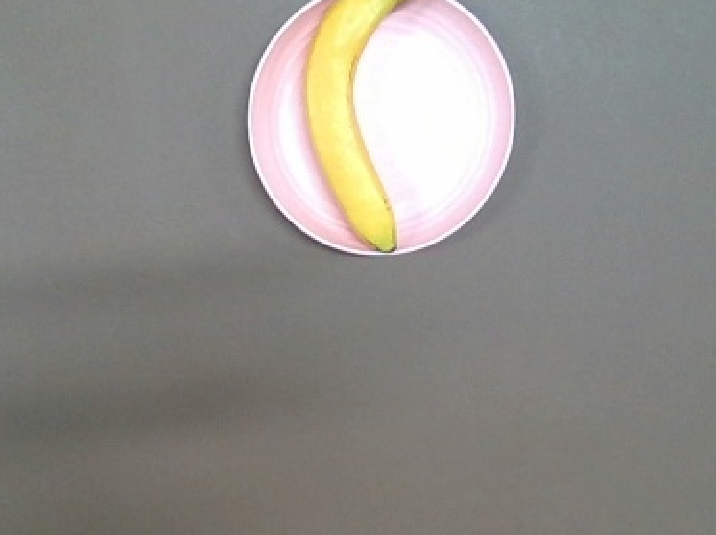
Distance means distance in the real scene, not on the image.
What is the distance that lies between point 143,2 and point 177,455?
14.18 inches

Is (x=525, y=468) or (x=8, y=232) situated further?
(x=525, y=468)

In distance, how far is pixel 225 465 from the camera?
61.7 centimetres

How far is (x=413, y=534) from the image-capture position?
63.6 cm

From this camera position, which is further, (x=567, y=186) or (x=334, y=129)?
(x=567, y=186)

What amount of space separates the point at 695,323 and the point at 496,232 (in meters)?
0.182

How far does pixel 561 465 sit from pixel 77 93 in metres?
0.495

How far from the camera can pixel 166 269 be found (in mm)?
588

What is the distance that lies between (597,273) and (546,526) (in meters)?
0.225

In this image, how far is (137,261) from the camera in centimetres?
58.5

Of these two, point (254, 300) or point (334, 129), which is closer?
point (334, 129)

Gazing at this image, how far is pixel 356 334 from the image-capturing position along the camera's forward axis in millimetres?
604

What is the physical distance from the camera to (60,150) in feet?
1.865

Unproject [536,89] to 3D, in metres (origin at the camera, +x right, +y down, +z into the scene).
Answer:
(0.133, -0.133, 0.580)

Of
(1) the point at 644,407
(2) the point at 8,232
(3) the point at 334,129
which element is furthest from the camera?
(1) the point at 644,407

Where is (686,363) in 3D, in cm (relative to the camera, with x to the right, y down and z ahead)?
(26.9, 8.0, 62.2)

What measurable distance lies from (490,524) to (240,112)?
1.326 ft

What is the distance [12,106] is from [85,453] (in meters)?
0.288

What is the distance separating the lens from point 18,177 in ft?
1.870

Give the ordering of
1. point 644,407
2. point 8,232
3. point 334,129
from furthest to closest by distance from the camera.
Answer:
1. point 644,407
2. point 8,232
3. point 334,129

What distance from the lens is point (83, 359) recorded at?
1.956 feet

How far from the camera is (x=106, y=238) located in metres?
0.581

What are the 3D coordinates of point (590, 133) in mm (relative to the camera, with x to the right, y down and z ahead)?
(176, -101, 587)
